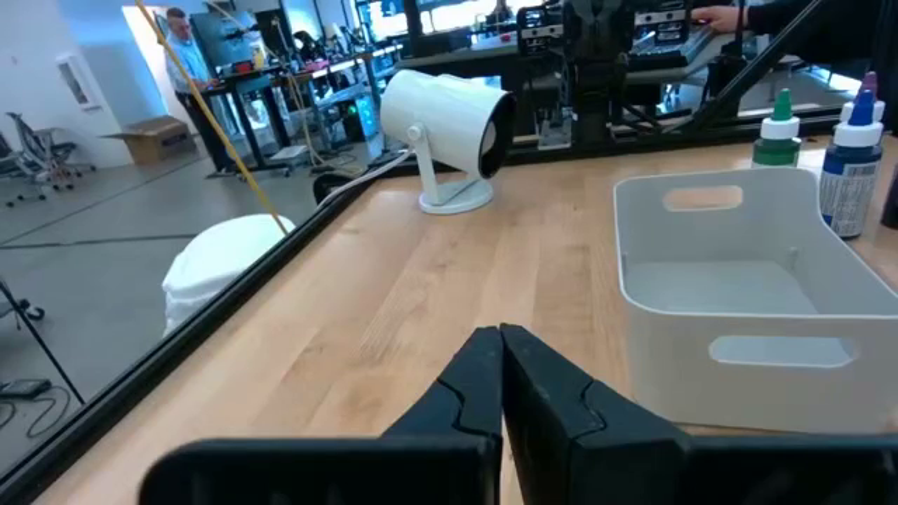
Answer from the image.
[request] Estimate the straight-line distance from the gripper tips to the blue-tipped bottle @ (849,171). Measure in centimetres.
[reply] 41.6cm
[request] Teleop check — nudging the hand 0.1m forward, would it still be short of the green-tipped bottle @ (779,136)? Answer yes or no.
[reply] yes
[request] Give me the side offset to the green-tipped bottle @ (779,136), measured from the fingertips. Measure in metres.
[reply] right: 0.287m
